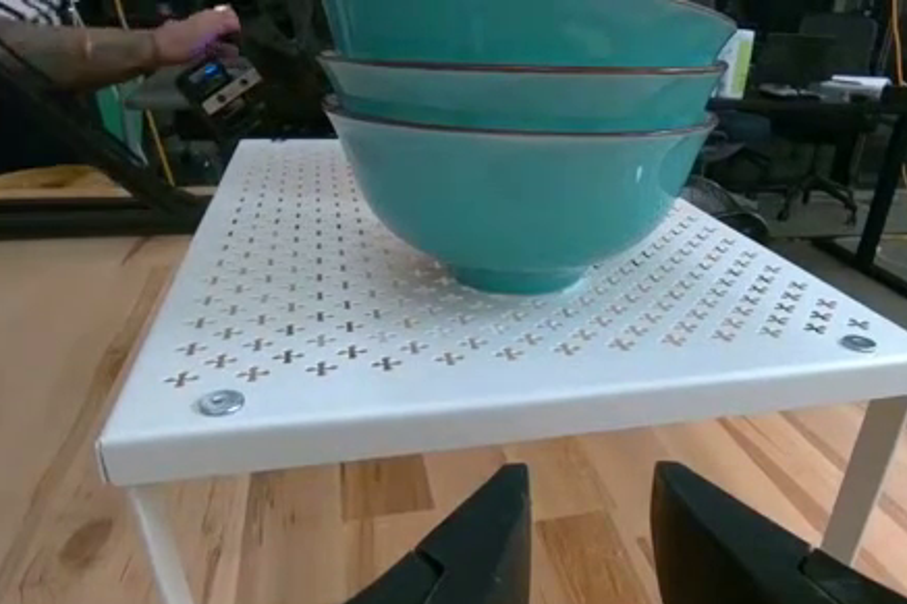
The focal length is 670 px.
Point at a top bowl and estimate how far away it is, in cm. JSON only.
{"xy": [476, 32], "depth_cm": 15.3}
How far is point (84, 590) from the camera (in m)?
0.276
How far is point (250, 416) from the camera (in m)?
0.147
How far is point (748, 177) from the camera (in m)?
3.502
